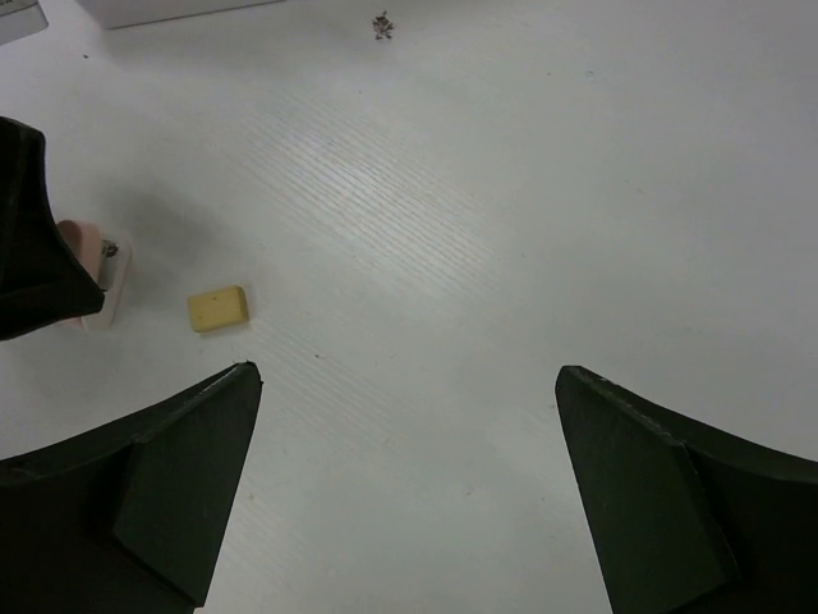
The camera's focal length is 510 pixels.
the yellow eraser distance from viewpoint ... 12 inches
